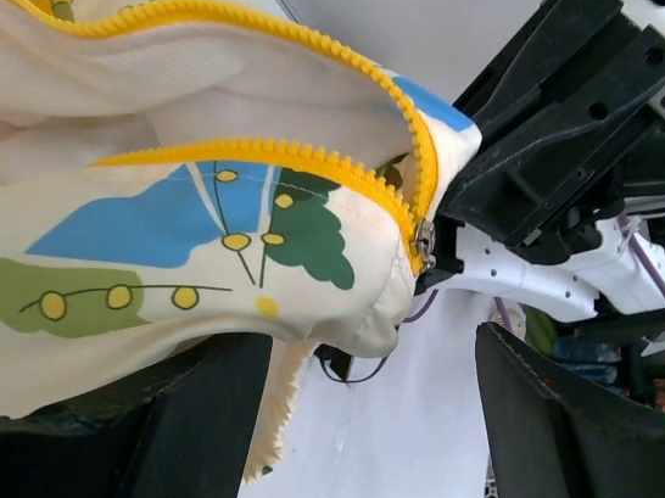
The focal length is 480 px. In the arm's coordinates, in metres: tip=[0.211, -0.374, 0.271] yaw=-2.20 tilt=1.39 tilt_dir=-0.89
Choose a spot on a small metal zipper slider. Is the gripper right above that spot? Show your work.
Small metal zipper slider: at (426, 231)
Going straight down, the gripper lands at: (36, 384)
Gap right in the picture ≈ -0.005 m, ignoring height (the point only appears right of the landing spot because of the viewpoint)
Gap up in the picture ≈ 0.024 m
Picture right, in the arm's axes = (cos(yaw), sin(yaw)) = (cos(-2.20), sin(-2.20)) = (-0.589, -0.808)
Picture up, in the arm's axes = (-sin(yaw), cos(yaw)) = (0.808, -0.589)
Move = gap right · picture right + gap up · picture up = -0.005 · (-0.589, -0.808) + 0.024 · (0.808, -0.589) = (0.022, -0.010) m
Goal = tip + move = (0.211, -0.374) + (0.022, -0.010) = (0.233, -0.384) m
Distance to move = √(0.022² + (-0.010)²) = 0.024 m
Lined up (within 0.02 m)? 0.024 ≥ 0.02, so no
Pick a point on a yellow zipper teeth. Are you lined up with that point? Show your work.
Yellow zipper teeth: at (166, 10)
Going straight down, the gripper lands at: (36, 384)
Gap right in the picture ≈ -0.077 m, ignoring height (the point only appears right of the landing spot because of the viewpoint)
Gap up in the picture ≈ 0.067 m
Picture right, in the arm's axes = (cos(yaw), sin(yaw)) = (cos(-2.20), sin(-2.20)) = (-0.589, -0.808)
Picture up, in the arm's axes = (-sin(yaw), cos(yaw)) = (0.808, -0.589)
Move = gap right · picture right + gap up · picture up = -0.077 · (-0.589, -0.808) + 0.067 · (0.808, -0.589) = (0.099, 0.023) m
Goal = tip + move = (0.211, -0.374) + (0.099, 0.023) = (0.310, -0.351) m
Distance to move = √(0.099² + 0.023²) = 0.102 m
Lined up (within 0.02 m)? 0.102 ≥ 0.02, so no
